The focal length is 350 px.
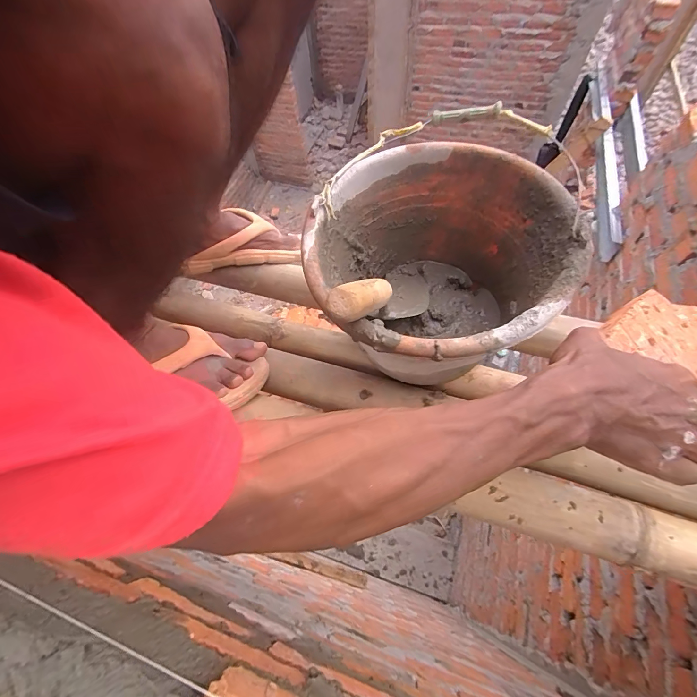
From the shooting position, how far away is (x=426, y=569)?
1.981m

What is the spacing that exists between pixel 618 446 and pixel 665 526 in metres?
0.195

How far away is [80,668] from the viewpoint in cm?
27.7

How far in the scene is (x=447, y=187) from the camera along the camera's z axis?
44.7 cm

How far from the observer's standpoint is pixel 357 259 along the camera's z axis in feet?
1.551

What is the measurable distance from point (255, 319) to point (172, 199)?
37.7 centimetres

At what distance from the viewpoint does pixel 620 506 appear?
0.379m

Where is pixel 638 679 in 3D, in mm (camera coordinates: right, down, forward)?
(486, 554, 608)

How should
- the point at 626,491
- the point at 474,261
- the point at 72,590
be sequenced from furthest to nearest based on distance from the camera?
the point at 474,261 → the point at 626,491 → the point at 72,590

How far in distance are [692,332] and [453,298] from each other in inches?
9.49

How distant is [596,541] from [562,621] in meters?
0.726

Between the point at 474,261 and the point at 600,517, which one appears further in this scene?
the point at 474,261

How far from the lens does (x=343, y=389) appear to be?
470mm

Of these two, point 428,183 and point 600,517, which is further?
point 428,183

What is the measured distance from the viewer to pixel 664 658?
576 mm

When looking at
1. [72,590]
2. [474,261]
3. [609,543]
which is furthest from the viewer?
[474,261]

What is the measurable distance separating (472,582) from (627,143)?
191.2cm

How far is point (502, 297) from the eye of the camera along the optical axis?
46.3cm

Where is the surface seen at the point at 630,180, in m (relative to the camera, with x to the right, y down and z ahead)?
(0.981, -0.590, 1.221)

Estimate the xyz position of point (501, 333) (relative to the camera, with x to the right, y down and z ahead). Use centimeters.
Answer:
(12.5, -1.3, 28.7)

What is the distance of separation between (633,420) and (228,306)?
1.705ft

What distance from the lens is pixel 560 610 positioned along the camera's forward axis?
0.885 metres
